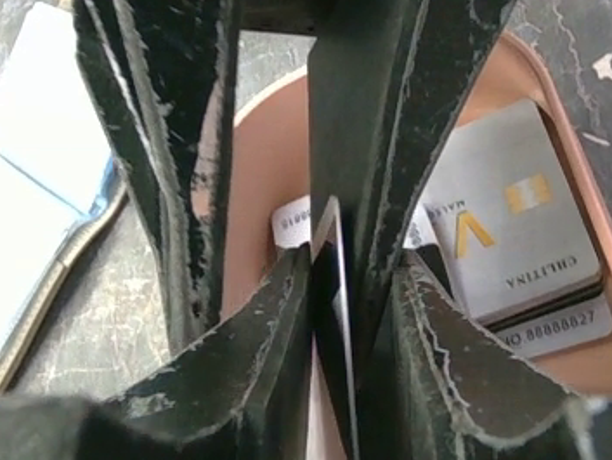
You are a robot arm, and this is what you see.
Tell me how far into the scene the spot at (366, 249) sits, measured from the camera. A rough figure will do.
13 centimeters.

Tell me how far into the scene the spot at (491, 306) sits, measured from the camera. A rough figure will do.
19 centimeters.

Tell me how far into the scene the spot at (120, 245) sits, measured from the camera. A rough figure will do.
28 centimeters.

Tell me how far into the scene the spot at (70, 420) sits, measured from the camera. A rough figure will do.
4 centimeters.

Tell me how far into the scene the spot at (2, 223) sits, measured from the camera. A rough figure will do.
30 centimeters.

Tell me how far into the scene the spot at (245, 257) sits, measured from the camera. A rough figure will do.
22 centimeters.

